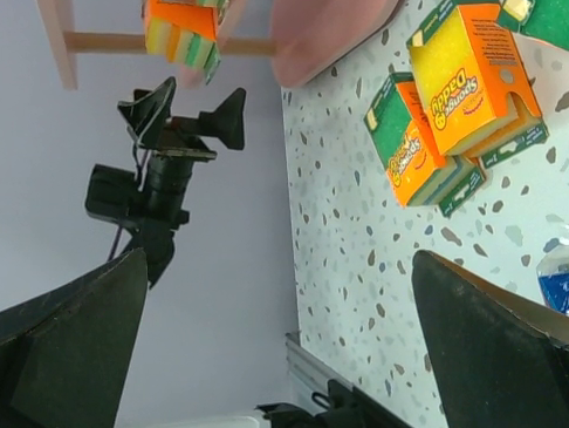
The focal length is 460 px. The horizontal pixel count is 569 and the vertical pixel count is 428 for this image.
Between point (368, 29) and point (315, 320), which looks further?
point (315, 320)

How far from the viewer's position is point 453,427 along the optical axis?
116mm

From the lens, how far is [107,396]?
11.6cm

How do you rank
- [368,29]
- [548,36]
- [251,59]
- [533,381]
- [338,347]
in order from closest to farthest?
[533,381]
[548,36]
[368,29]
[338,347]
[251,59]

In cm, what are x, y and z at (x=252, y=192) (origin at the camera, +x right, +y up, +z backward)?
(-6.1, 4.0, -87.1)

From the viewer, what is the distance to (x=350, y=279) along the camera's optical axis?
662 millimetres

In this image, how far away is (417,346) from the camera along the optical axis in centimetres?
52.5

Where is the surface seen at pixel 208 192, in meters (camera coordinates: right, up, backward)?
(-0.138, 0.039, -0.843)

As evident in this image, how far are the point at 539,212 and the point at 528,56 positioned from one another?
0.401 feet

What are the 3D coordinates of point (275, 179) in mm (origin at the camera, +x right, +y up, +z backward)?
(-17, 65, -886)

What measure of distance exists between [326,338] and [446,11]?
0.542m

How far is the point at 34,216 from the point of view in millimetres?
746

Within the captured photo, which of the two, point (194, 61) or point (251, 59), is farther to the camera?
point (251, 59)

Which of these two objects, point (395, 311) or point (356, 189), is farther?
point (356, 189)

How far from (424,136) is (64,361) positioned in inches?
14.70

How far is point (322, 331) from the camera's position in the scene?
769 millimetres

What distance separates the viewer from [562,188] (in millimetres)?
339

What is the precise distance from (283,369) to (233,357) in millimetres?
108

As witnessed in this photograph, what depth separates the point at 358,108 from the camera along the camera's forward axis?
59.7cm

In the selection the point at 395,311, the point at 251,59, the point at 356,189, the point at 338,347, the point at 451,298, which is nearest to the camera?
the point at 451,298

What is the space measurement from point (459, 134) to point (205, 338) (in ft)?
2.085

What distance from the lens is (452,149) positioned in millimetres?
384

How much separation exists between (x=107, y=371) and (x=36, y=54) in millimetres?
782
